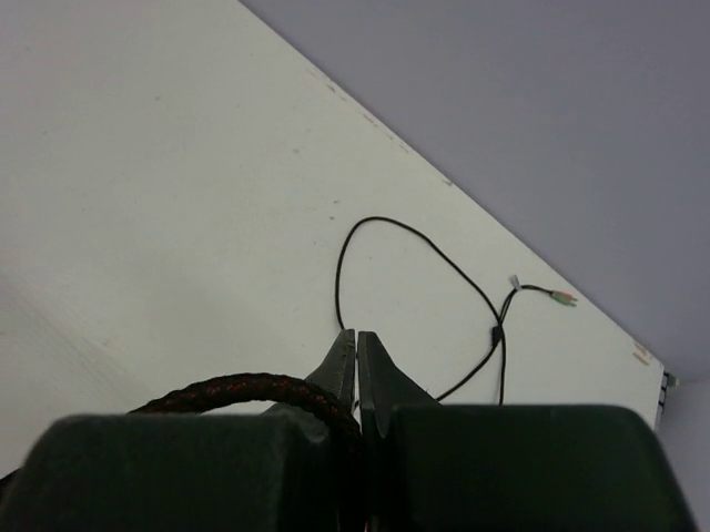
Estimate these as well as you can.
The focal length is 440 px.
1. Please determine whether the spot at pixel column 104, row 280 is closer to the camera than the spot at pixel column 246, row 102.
yep
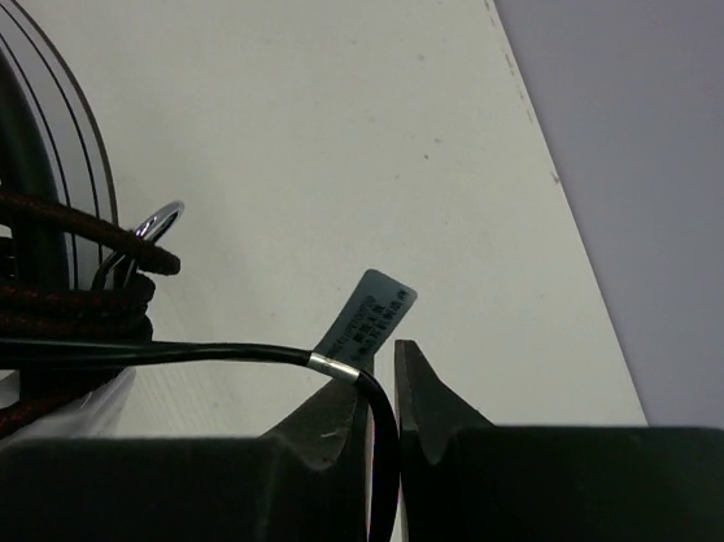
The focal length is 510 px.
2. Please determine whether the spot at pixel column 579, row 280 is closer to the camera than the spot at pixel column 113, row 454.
nope
